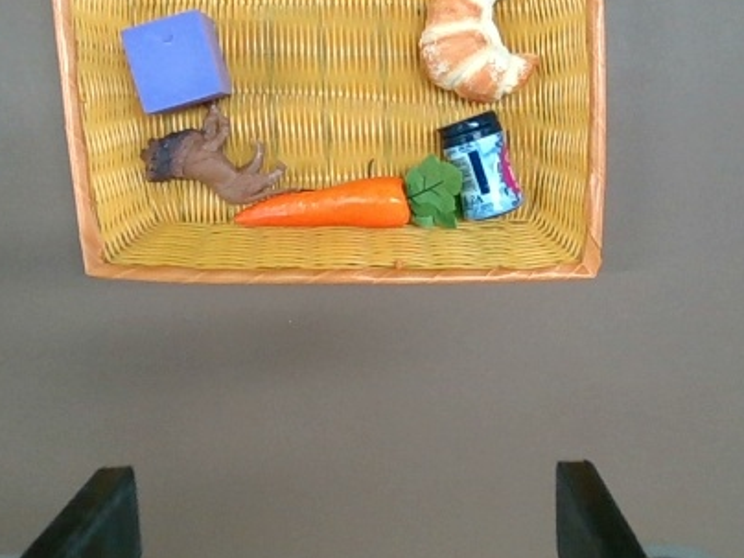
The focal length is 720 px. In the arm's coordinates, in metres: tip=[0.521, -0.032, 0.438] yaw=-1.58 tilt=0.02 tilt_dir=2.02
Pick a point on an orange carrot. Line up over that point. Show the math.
Orange carrot: pixel (369, 201)
Going straight down, the gripper lands at: (387, 226)
Error right in the image ≈ -0.014 m
Error up in the image ≈ 0.020 m
Image right, in the arm's axes = (cos(yaw), sin(yaw)) = (cos(-1.58), sin(-1.58)) = (-0.009, -1.000)
Image up, in the arm's axes = (-sin(yaw), cos(yaw)) = (1.000, -0.009)
Move = error right × image right + error up × image up = -0.014 × (-0.009, -1.000) + 0.020 × (1.000, -0.009) = (0.020, 0.014) m
New position = tip + move = (0.521, -0.032) + (0.020, 0.014) = (0.541, -0.018) m
Distance to move = √(0.020² + 0.014²) = 0.024 m
Lined up already (within 0.02 m)? 0.024 ≥ 0.02, so no
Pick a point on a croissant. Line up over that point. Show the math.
Croissant: pixel (468, 59)
Going straight down, the gripper lands at: (387, 226)
Error right in the image ≈ 0.063 m
Error up in the image ≈ 0.127 m
Image right, in the arm's axes = (cos(yaw), sin(yaw)) = (cos(-1.58), sin(-1.58)) = (-0.009, -1.000)
Image up, in the arm's axes = (-sin(yaw), cos(yaw)) = (1.000, -0.009)
Move = error right × image right + error up × image up = 0.063 × (-0.009, -1.000) + 0.127 × (1.000, -0.009) = (0.126, -0.064) m
New position = tip + move = (0.521, -0.032) + (0.126, -0.064) = (0.647, -0.096) m
Distance to move = √(0.126² + (-0.064)²) = 0.141 m
Lined up already (within 0.02 m)? 0.141 ≥ 0.02, so no
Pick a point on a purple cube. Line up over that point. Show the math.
Purple cube: pixel (174, 54)
Going straight down, the gripper lands at: (387, 226)
Error right in the image ≈ -0.149 m
Error up in the image ≈ 0.132 m
Image right, in the arm's axes = (cos(yaw), sin(yaw)) = (cos(-1.58), sin(-1.58)) = (-0.009, -1.000)
Image up, in the arm's axes = (-sin(yaw), cos(yaw)) = (1.000, -0.009)
Move = error right × image right + error up × image up = -0.149 × (-0.009, -1.000) + 0.132 × (1.000, -0.009) = (0.133, 0.148) m
New position = tip + move = (0.521, -0.032) + (0.133, 0.148) = (0.654, 0.116) m
Distance to move = √(0.133² + 0.148²) = 0.199 m
Lined up already (within 0.02 m)? 0.199 ≥ 0.02, so no
